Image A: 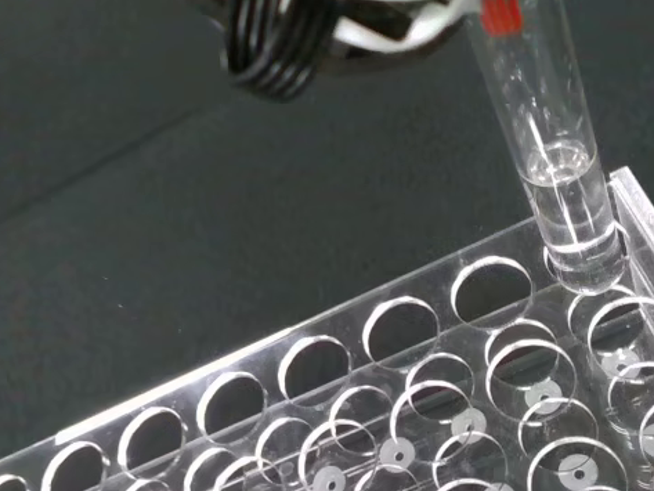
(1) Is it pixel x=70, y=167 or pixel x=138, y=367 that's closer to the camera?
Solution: Pixel x=138, y=367
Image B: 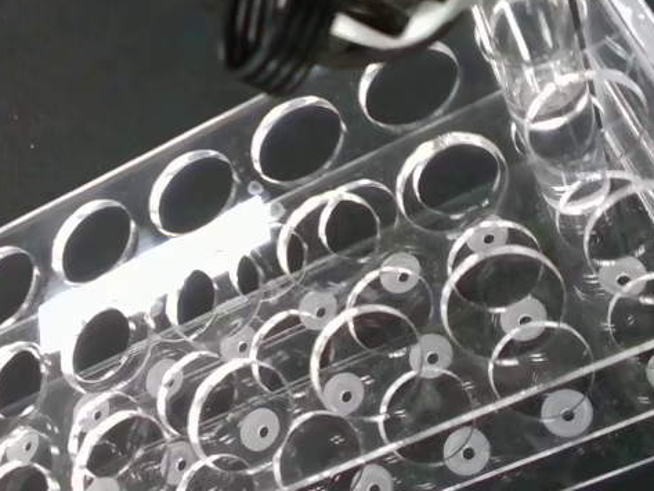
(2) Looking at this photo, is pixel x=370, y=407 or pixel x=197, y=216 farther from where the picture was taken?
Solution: Pixel x=197, y=216
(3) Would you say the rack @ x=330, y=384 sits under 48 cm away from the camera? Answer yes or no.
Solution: Yes
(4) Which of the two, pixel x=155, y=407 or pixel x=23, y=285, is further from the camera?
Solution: Pixel x=23, y=285
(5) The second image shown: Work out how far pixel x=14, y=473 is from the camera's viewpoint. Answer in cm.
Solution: About 24.7 cm
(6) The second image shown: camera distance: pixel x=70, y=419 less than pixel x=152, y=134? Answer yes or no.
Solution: Yes
